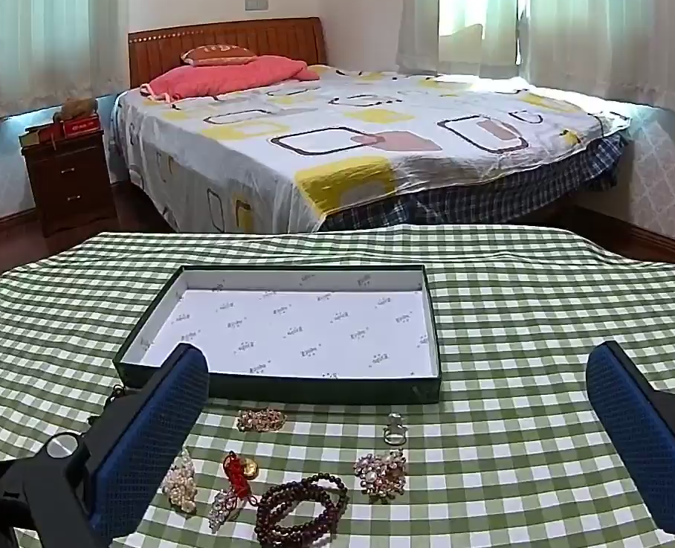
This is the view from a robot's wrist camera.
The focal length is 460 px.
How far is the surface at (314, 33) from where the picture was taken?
Approximately 2877 mm.
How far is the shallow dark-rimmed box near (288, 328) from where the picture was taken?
Approximately 534 mm.
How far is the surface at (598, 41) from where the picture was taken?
Approximately 1369 mm.
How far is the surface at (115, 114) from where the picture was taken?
Approximately 2237 mm.
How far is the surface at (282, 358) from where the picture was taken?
Approximately 487 mm.
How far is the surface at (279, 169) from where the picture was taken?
Approximately 865 mm.
